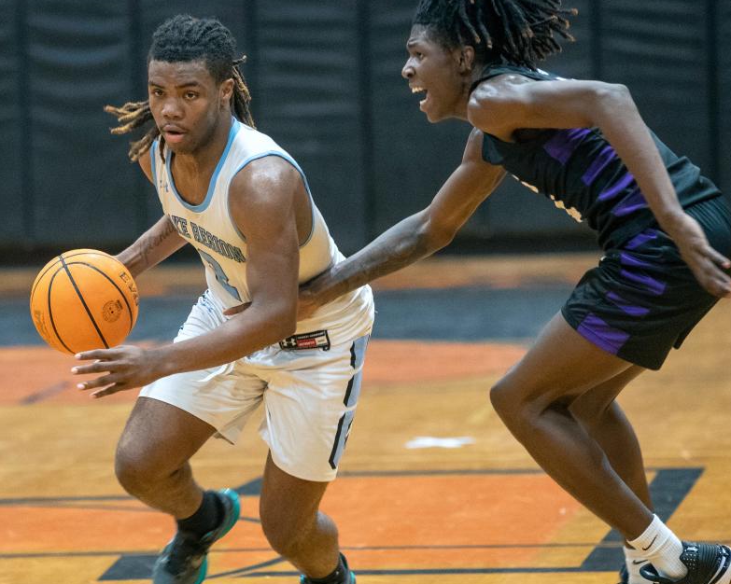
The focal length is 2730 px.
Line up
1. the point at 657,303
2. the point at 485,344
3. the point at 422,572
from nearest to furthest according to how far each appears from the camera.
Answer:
1. the point at 657,303
2. the point at 422,572
3. the point at 485,344

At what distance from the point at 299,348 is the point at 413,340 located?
11.3 m

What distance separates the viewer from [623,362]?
721 cm

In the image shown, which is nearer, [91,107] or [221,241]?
[221,241]

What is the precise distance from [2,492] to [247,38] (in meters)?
16.3

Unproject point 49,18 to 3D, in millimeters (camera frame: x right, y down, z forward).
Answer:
(-3216, -2792, 27868)

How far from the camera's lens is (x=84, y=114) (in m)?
27.9

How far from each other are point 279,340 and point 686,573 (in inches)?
49.2

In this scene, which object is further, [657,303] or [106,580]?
[106,580]

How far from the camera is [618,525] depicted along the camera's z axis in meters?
7.33

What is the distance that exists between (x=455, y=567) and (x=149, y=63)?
96.3 inches

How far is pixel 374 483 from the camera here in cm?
1169

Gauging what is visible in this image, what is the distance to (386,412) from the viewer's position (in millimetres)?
14692

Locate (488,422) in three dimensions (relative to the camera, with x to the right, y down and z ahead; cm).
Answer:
(63, 67, 1396)

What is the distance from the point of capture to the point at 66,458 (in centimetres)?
1299

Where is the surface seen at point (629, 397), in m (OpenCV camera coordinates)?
(1.44, 0.58, 14.90)

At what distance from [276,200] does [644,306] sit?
1018 mm

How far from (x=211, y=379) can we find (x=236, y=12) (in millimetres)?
20004

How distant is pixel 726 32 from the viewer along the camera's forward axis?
1066 inches

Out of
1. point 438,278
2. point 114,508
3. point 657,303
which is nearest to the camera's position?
point 657,303

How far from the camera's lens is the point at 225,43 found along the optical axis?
7.60 meters

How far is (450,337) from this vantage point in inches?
761

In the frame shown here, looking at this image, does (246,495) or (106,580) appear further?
(246,495)
